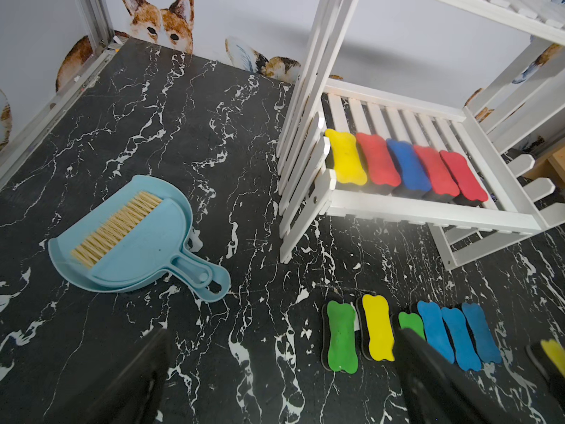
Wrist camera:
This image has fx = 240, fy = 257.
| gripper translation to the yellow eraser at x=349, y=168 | right by 6.5 cm / up by 1.4 cm / forward by 16.4 cm |
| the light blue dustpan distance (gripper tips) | 23.8 cm |
